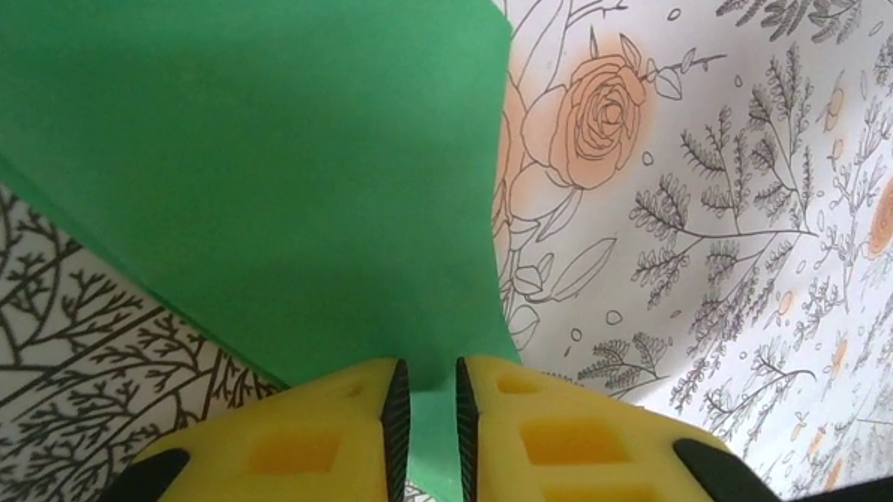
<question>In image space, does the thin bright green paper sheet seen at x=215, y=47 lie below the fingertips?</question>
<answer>No</answer>
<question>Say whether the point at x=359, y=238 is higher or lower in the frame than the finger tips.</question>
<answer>Higher</answer>
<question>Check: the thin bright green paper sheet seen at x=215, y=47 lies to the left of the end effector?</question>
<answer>Yes</answer>
